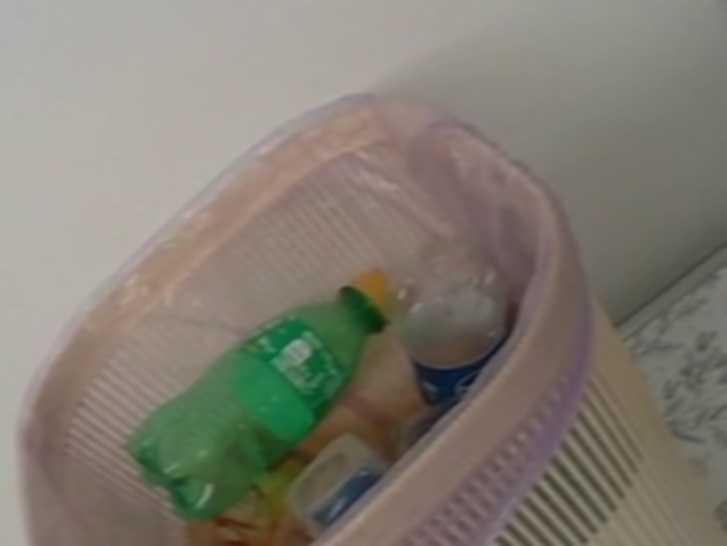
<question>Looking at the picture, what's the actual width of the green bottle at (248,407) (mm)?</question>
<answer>57 millimeters</answer>
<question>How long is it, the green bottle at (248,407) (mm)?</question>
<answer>146 millimeters</answer>
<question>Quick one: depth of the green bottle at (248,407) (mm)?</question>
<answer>472 millimeters</answer>
